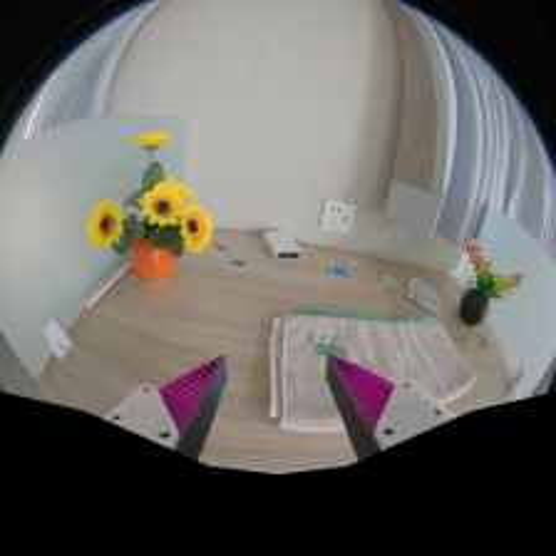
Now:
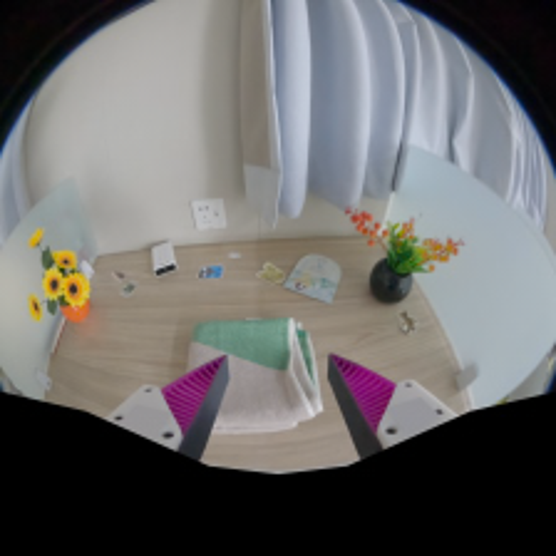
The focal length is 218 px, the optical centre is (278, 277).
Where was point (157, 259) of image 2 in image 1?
[278, 243]
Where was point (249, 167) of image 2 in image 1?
[402, 186]
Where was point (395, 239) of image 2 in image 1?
[483, 273]
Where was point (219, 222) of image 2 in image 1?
[344, 227]
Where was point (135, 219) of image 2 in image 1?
[253, 196]
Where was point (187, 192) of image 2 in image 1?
[325, 188]
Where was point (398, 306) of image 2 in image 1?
[477, 328]
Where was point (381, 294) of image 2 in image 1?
[468, 316]
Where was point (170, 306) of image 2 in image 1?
[302, 292]
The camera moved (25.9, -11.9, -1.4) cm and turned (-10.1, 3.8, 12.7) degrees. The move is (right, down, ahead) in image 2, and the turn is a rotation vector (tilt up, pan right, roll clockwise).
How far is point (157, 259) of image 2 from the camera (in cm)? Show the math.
Match in image 1: (278, 243)
Lens distortion: too large to triangulate
Estimated depth ≈ 51.3 cm
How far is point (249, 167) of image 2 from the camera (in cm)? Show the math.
Match in image 1: (402, 186)
Lens distortion: too large to triangulate
Estimated depth ≈ 39.8 cm
